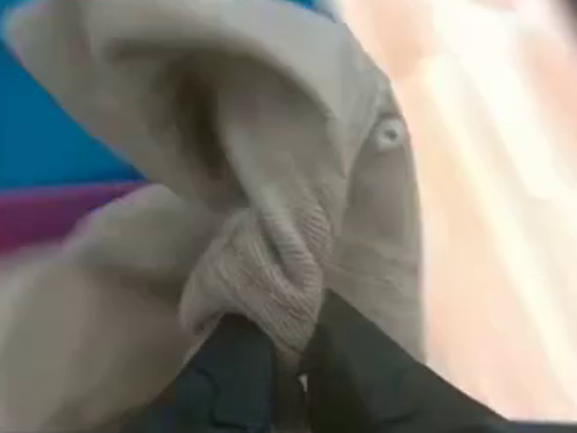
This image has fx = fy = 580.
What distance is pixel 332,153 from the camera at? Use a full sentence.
Seen from the camera, pixel 332,153 lies at a depth of 10.0 centimetres.

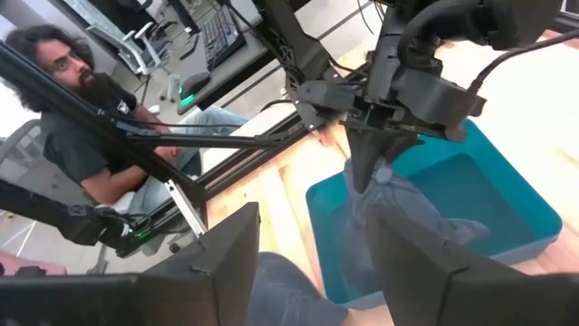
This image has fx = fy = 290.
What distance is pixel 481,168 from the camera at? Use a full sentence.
Seen from the camera, pixel 481,168 lies at a depth of 40.4 centimetres.

